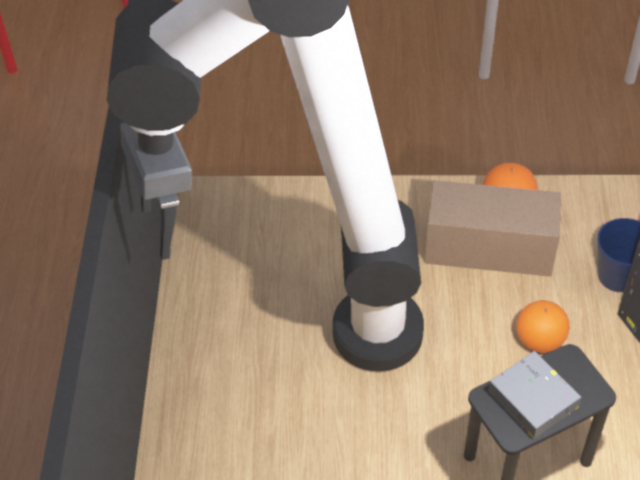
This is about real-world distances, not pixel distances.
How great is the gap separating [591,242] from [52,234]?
147.2 cm

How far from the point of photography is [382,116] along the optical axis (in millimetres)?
3026

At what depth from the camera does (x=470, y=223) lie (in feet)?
5.485

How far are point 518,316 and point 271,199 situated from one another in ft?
1.437

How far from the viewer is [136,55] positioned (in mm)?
1206

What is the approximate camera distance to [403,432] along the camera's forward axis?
1.568 meters

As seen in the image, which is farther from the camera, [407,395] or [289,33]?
[407,395]

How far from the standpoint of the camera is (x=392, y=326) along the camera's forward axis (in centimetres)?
159.5

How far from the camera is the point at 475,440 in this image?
1497mm

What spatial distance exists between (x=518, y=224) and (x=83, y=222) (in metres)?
1.434

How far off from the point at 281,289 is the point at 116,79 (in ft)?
1.921

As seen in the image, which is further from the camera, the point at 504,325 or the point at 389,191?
the point at 504,325

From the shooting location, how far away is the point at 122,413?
145.4cm

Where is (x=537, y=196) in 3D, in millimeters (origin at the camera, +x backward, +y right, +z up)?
(-1701, 315, 63)

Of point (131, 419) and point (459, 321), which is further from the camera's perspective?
point (459, 321)

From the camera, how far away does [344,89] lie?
124.9cm

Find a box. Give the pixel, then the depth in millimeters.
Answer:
(493, 228), 1665 millimeters

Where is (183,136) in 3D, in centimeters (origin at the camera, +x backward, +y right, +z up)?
(-299.7, -34.8, 26.4)
